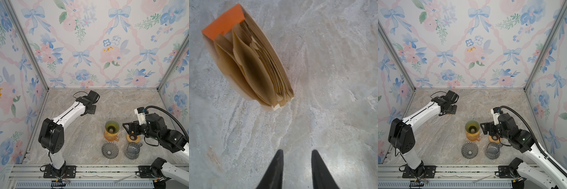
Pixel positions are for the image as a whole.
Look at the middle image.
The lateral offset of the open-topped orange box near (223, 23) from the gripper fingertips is 0.084 m left.
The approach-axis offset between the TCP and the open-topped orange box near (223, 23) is 0.088 m.
